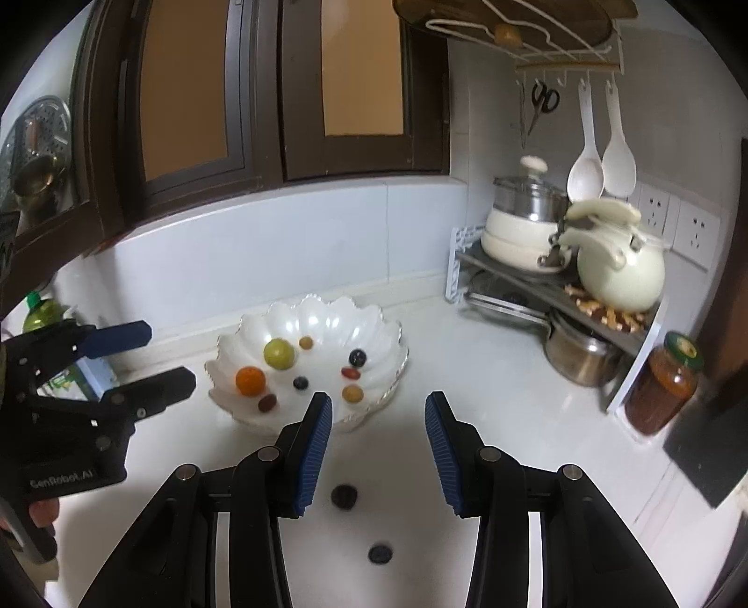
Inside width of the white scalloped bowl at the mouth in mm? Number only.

261

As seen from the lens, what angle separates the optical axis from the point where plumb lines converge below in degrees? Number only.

60

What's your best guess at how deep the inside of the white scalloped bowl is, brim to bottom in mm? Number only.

58

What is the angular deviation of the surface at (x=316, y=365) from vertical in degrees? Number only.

88

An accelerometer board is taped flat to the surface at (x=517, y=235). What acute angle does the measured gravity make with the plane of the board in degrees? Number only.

13

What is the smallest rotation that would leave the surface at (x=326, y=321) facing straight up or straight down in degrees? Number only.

48

